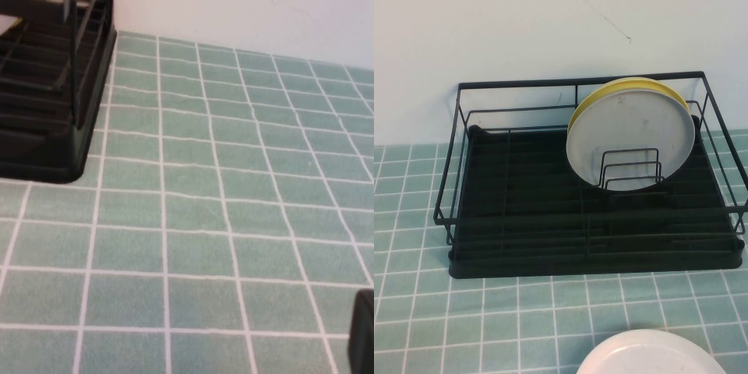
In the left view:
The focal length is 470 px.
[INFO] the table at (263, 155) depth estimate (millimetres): 426
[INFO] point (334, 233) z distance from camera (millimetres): 366
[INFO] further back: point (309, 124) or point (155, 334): point (309, 124)
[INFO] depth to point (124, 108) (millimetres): 442
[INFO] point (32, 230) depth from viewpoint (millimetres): 316
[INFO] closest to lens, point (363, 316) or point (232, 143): point (363, 316)
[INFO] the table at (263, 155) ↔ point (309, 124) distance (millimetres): 85
